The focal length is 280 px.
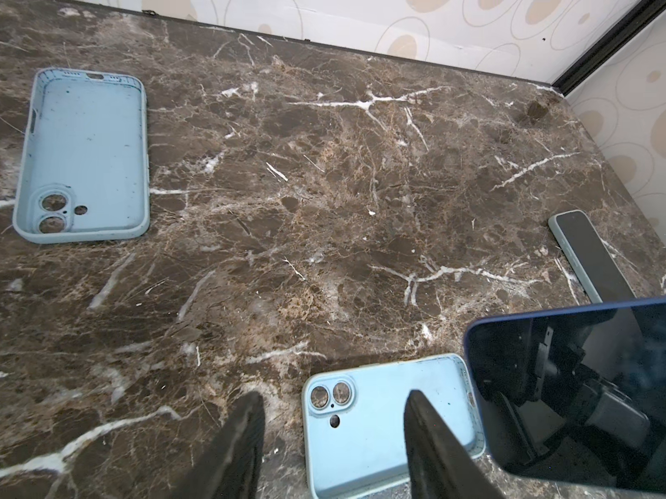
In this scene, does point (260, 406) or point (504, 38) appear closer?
point (260, 406)

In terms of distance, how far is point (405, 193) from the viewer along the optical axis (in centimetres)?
32.0

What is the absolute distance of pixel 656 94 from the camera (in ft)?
1.674

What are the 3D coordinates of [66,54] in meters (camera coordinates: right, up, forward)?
(-0.239, 0.164, 0.250)

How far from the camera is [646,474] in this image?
0.111 meters

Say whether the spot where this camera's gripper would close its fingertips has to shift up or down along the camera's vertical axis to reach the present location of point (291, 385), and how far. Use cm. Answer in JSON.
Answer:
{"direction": "down", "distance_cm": 4.3}

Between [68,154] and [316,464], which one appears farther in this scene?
[68,154]

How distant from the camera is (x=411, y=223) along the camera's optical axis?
0.305 m

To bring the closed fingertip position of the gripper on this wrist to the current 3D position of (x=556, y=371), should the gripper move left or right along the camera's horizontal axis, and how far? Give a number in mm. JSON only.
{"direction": "right", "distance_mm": 100}

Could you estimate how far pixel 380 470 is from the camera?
8.00 inches

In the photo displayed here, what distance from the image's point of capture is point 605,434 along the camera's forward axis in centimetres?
11.7

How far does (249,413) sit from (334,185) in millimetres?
237

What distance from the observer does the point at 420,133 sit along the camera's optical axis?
37.2 cm

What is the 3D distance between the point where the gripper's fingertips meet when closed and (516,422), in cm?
9.7

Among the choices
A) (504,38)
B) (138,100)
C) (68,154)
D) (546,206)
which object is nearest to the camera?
(68,154)

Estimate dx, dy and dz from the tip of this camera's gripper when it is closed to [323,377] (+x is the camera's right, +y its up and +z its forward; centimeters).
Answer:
(-0.6, -4.0, 11.8)

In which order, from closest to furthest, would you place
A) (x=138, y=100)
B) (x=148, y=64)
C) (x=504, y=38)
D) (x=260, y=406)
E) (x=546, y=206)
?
(x=260, y=406), (x=138, y=100), (x=148, y=64), (x=546, y=206), (x=504, y=38)

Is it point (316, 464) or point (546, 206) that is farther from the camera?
point (546, 206)

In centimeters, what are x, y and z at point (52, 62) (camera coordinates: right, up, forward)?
(-24.4, 15.2, 24.3)

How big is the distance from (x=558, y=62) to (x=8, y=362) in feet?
2.881

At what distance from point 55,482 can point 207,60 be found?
34.4cm

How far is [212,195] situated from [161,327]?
10.8cm

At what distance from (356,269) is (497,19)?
0.489 meters

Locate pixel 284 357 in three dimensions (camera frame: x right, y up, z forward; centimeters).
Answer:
(-3.7, -7.7, 21.2)

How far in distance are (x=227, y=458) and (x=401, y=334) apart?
0.676 ft

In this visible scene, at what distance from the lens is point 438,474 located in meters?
0.065

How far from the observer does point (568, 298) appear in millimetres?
340
